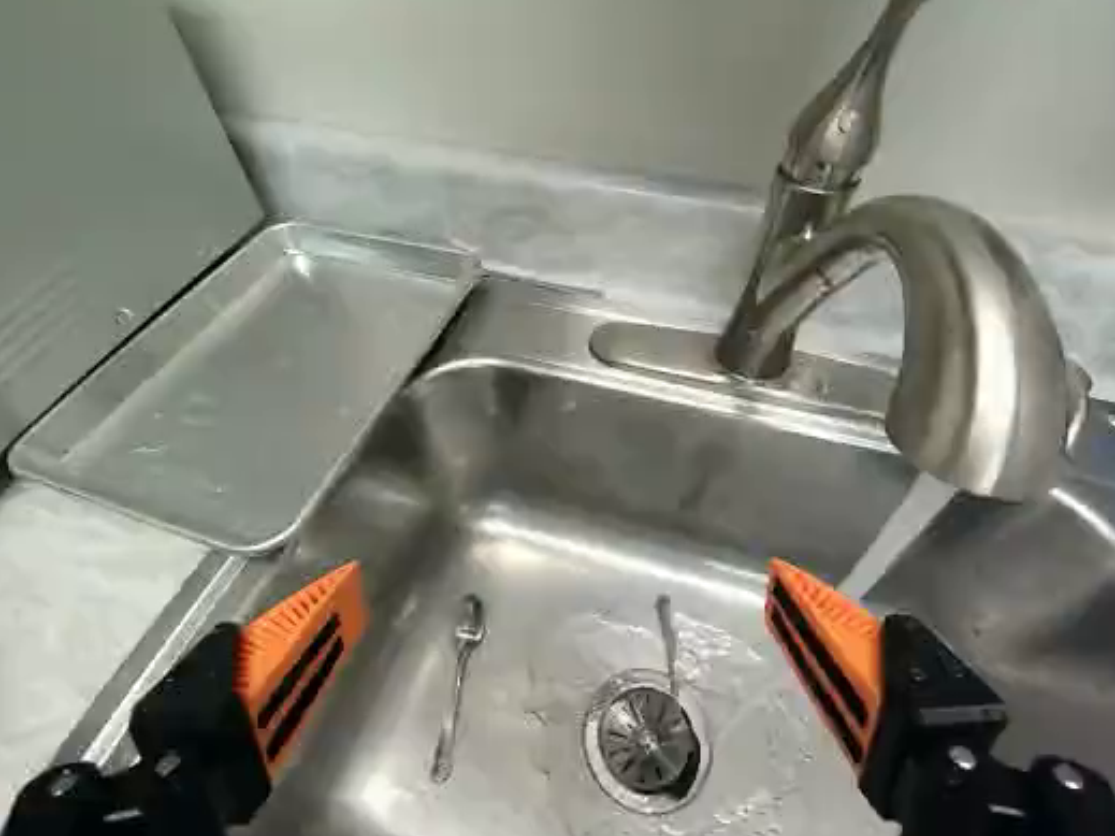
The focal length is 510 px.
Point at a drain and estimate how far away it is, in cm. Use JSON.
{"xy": [643, 748], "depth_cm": 44.7}
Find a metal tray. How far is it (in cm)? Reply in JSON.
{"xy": [213, 430], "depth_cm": 38.2}
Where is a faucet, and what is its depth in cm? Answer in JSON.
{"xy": [987, 402], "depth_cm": 15.1}
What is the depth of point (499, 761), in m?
0.439
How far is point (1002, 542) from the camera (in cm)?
37.2
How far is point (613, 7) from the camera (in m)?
0.342
